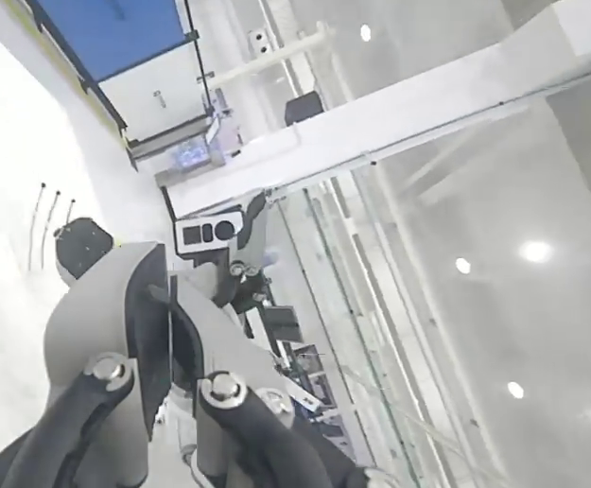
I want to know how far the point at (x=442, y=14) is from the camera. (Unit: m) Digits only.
3.863
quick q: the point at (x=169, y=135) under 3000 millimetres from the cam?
no
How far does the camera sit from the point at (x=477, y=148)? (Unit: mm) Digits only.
4083
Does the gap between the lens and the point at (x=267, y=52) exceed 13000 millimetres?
no
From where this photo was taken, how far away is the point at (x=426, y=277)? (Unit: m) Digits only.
5.125
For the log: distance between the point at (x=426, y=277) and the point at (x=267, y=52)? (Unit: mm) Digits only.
3029
